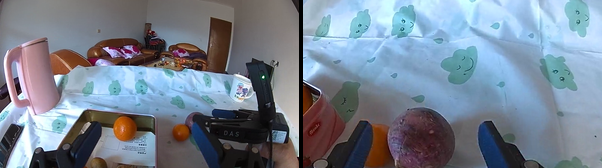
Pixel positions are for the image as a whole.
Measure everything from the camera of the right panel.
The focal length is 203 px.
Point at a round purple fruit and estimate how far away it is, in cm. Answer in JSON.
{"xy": [420, 145], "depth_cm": 12.6}
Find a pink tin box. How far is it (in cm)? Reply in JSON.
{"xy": [314, 125], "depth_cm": 15.9}
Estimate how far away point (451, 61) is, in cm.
25.5
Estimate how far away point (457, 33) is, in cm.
29.6
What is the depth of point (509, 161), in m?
0.075
